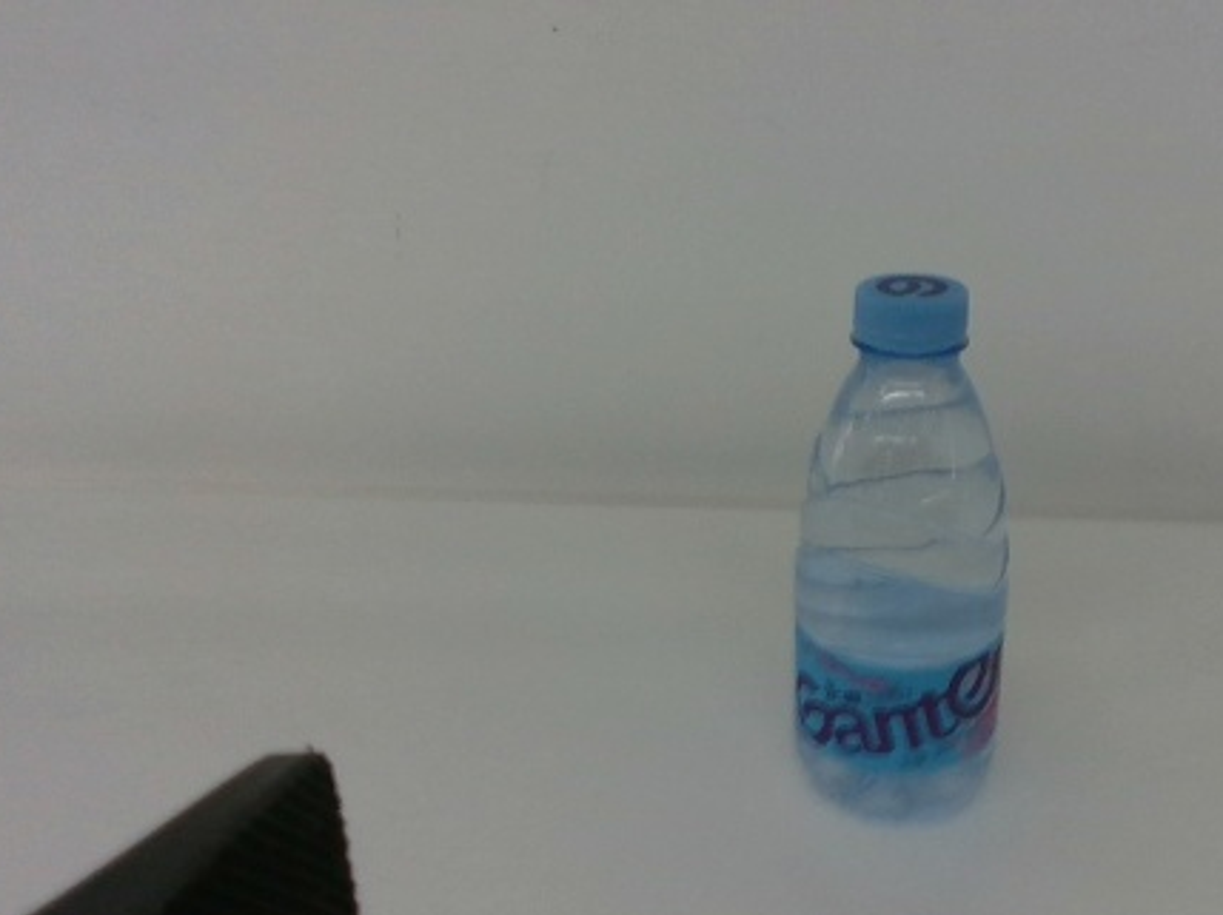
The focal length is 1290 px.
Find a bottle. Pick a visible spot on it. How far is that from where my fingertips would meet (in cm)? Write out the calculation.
Where the fingertips would meet: at (840, 867), depth ≈ 11.9 cm
Bottle: at (905, 537), depth ≈ 34.9 cm
Ahead = object depth - fingertip depth = 34.9 - 11.9 = 23.0 cm
Right of the fingertips ≈ 3.2 cm
Down from the fingertips ≈ -2.7 cm
Distance = sqrt(ahead^2 + right^2 + down^2) = sqrt(23.0^2 + 3.2^2 + (-2.7)^2) = 23.4 cm
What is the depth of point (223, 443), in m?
0.672
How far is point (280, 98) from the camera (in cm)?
59.5
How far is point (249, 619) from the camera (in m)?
0.515
